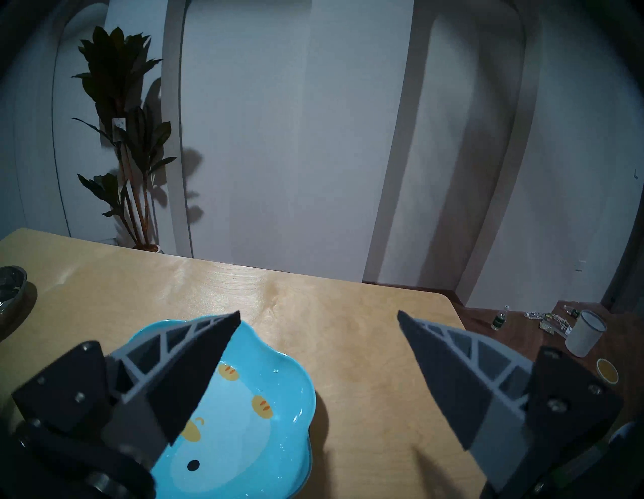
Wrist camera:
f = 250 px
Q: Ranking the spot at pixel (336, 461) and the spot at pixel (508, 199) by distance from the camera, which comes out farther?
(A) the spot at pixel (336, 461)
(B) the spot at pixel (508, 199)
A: (B)
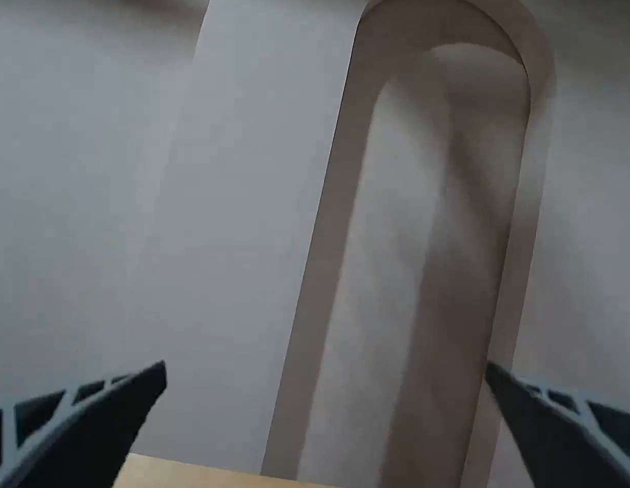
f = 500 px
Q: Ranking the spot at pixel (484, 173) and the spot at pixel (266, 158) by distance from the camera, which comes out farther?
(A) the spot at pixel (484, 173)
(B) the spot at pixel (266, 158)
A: (A)
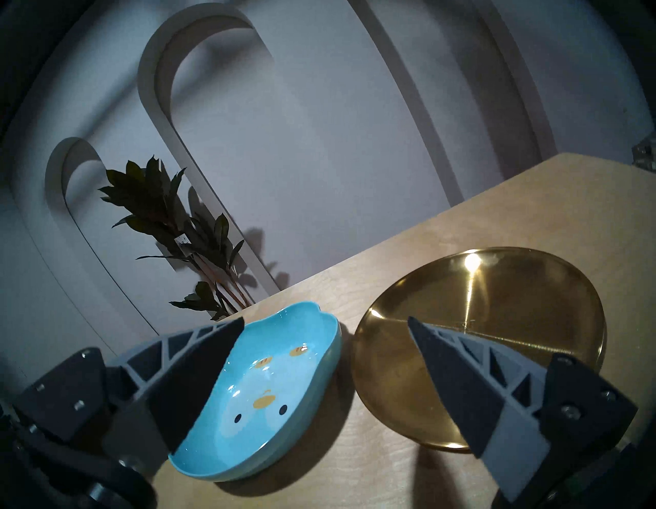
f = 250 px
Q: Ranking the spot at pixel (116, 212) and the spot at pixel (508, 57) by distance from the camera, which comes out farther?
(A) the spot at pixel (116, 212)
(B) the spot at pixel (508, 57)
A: (A)
